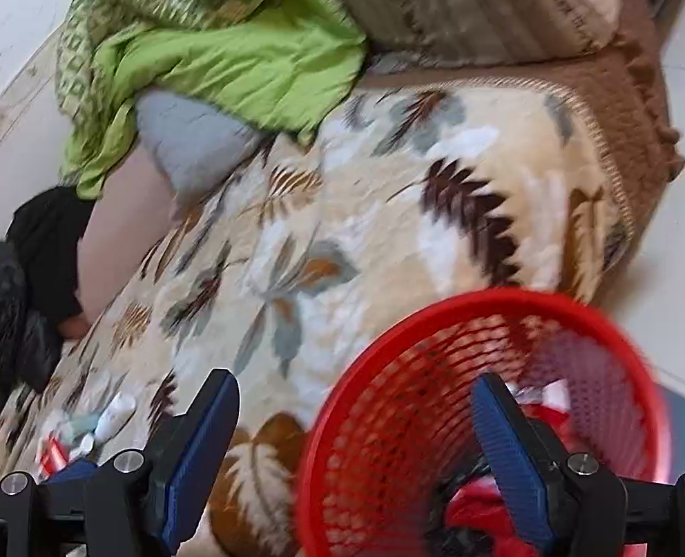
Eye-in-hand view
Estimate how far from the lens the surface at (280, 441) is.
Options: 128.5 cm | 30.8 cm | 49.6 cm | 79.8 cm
30.8 cm
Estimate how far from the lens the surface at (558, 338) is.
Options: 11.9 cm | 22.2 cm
22.2 cm
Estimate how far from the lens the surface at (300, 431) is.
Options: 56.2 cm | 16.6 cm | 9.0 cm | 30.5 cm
30.5 cm
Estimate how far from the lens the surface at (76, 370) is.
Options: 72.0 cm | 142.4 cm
72.0 cm
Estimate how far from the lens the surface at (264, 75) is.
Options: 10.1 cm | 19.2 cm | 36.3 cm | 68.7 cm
68.7 cm
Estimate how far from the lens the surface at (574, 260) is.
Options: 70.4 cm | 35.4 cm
35.4 cm
